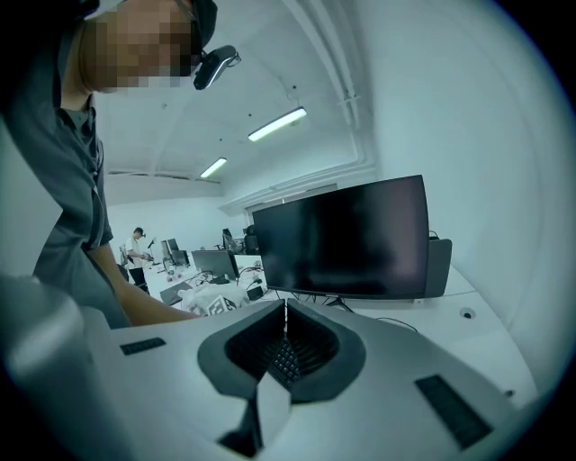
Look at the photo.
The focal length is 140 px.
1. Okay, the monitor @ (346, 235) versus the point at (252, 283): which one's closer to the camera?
The monitor @ (346, 235)
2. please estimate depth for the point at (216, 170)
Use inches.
153.3 inches
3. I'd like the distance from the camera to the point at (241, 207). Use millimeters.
4665 millimeters
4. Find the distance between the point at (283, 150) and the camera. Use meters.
3.097 meters
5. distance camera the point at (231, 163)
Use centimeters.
370.6 centimeters
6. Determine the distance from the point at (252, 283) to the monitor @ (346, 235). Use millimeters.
660 millimeters
